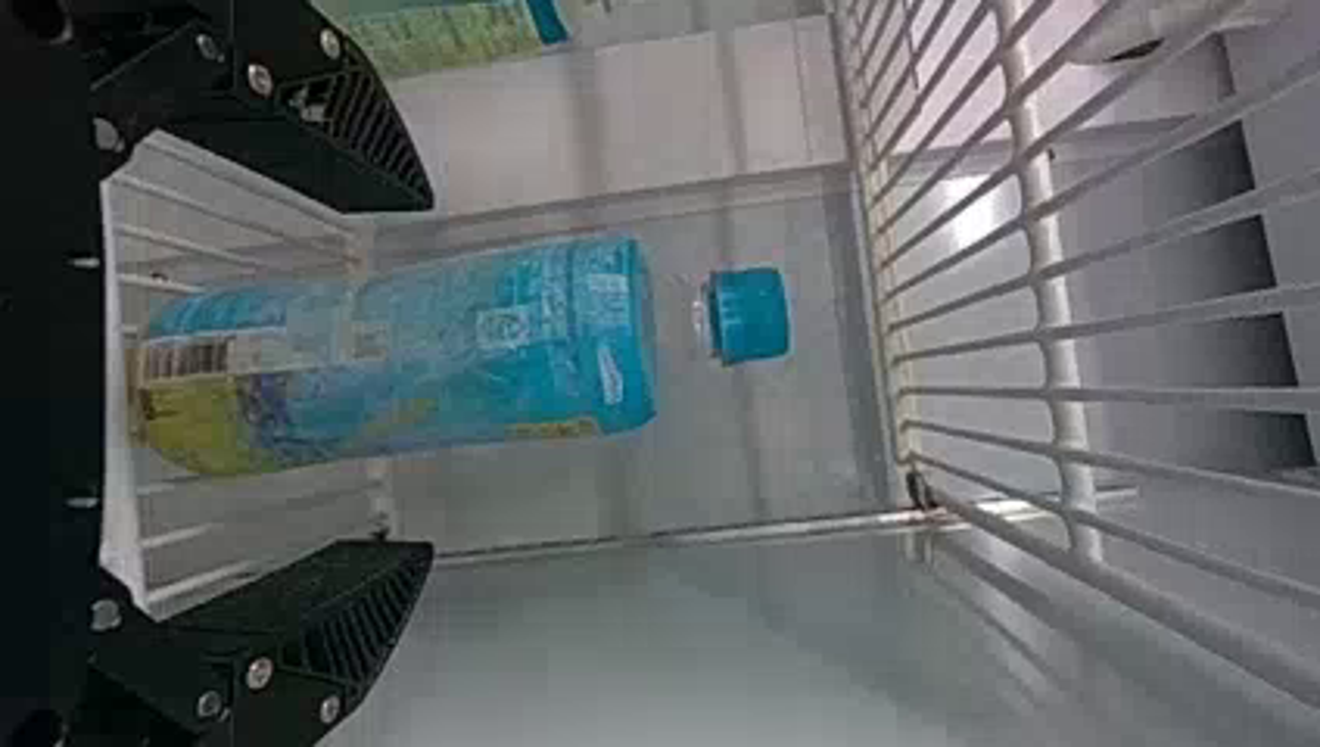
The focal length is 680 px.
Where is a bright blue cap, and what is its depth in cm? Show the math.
Location: (751, 315)
Edges: (748, 269), (748, 359)
Size in the image = 359 - 269 = 90 px
True size ~ 2.8 cm
Distance = focal length * true size / size in the image = 680 * 2.8 / 90 = 21.2 cm
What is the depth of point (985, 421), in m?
0.366
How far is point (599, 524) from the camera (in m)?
0.373
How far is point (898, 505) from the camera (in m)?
0.353
